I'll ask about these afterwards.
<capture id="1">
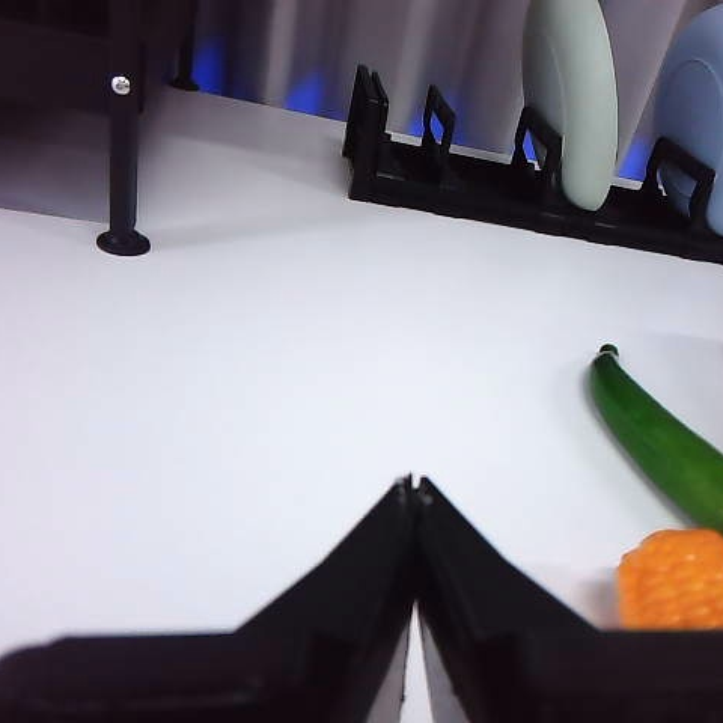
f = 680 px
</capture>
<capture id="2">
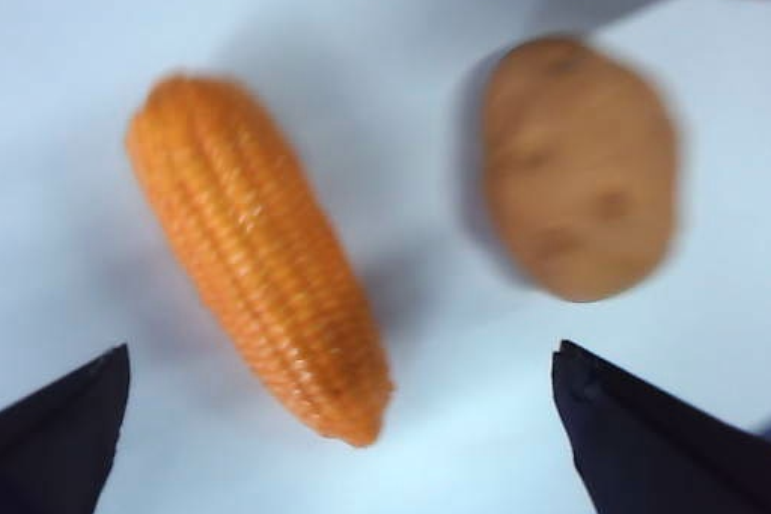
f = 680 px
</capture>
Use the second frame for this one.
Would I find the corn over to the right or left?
left
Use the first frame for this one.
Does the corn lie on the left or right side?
right
